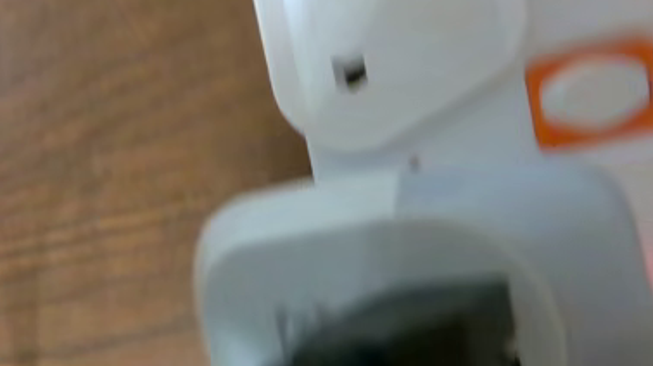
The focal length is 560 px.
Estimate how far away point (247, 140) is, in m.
0.15
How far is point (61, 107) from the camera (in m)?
0.17
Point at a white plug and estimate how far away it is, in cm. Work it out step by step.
Location: (393, 18)
Edge pixels: (265, 47), (520, 47)
Size in the image = 520 - 265 = 255 px
True size ≈ 4.8 cm
Depth = focal length · true size / size in the image = 560 · 4.8 / 255 = 10.5 cm
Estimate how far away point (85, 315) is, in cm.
18.2
